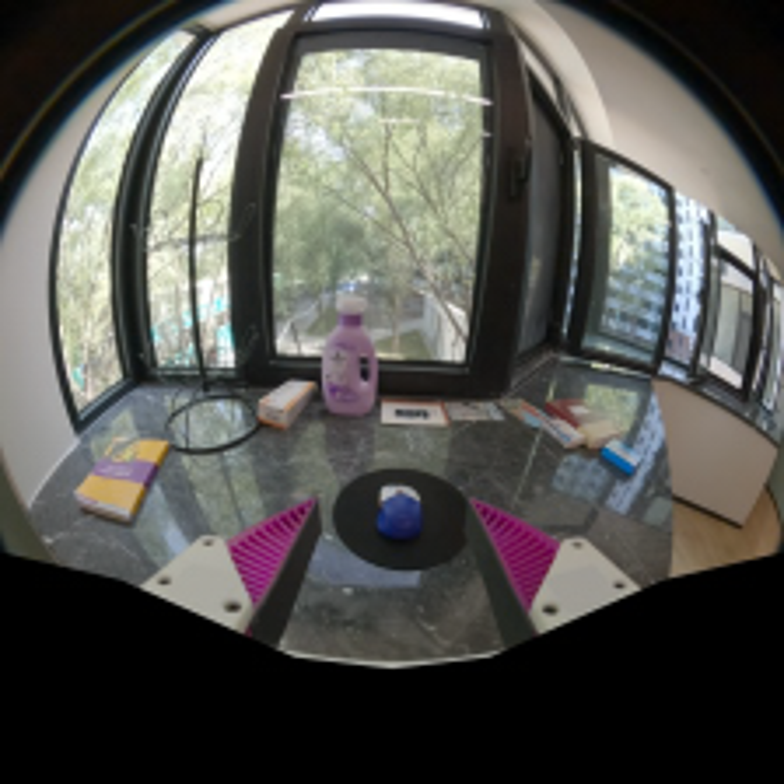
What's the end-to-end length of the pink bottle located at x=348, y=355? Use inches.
10.6
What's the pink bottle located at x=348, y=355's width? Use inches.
4.3
